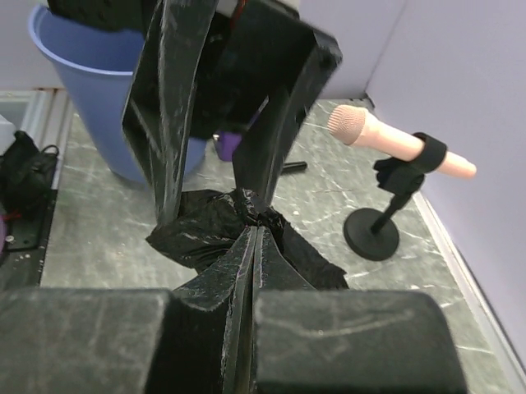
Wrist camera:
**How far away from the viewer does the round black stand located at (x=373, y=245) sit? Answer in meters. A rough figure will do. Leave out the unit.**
0.60

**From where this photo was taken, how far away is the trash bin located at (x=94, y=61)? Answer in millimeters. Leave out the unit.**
532

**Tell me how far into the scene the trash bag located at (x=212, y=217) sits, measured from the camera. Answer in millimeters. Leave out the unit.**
154

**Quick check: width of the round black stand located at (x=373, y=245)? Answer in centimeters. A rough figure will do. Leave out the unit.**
11

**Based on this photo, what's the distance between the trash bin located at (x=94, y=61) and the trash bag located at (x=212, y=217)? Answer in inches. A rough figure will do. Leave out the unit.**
20

